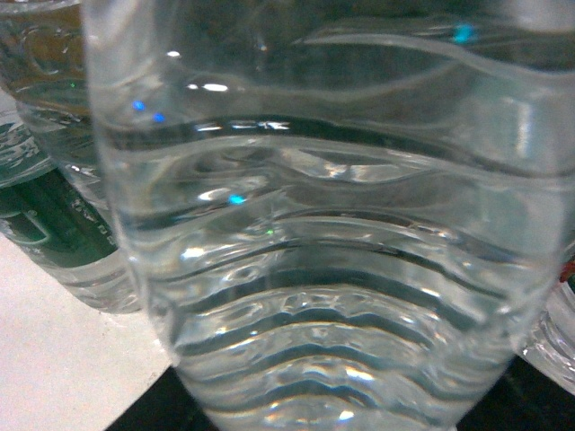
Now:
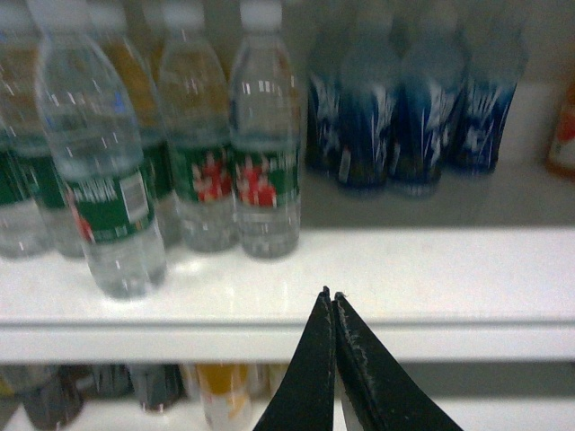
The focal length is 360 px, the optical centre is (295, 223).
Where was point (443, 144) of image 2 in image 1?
out of view
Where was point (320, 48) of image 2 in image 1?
out of view
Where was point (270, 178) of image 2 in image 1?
out of view
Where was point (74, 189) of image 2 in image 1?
out of view
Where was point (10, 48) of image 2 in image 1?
out of view
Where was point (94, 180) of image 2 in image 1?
out of view
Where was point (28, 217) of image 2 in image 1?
[129, 271]
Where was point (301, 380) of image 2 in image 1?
on the gripper
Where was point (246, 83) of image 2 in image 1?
out of view
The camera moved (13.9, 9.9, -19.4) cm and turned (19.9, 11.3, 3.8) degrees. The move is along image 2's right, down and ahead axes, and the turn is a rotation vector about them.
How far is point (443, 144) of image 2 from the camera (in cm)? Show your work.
Match in image 1: out of view, so can't triangulate
Depth by eye ≈ 47.0 cm
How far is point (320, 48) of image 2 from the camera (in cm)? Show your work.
Match in image 1: out of view, so can't triangulate
Depth by eye ≈ 45.3 cm
